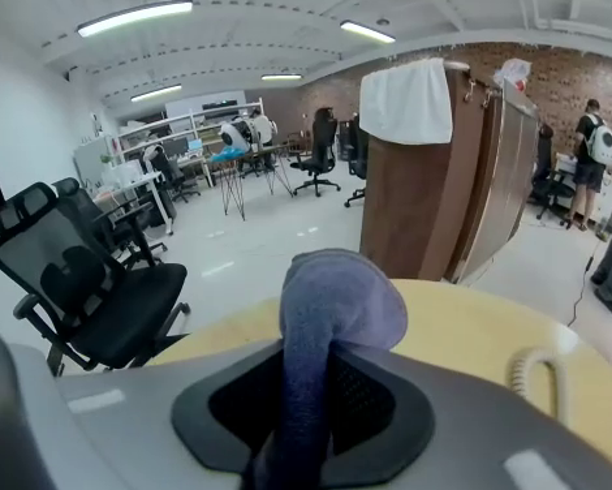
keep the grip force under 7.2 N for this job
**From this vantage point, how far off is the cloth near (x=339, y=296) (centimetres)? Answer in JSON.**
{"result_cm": 9.9}

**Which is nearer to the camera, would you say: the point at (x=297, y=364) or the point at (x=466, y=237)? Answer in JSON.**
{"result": "point at (x=297, y=364)"}

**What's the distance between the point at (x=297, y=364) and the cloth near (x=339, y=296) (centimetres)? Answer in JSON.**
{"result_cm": 3.9}

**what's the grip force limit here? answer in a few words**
under 7.2 N

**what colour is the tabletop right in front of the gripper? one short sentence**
the tabletop is pale yellow.

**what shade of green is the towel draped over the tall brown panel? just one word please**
white

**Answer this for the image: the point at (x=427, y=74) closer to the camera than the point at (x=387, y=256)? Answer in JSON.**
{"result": true}

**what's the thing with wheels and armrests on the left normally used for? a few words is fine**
sitting at a desk

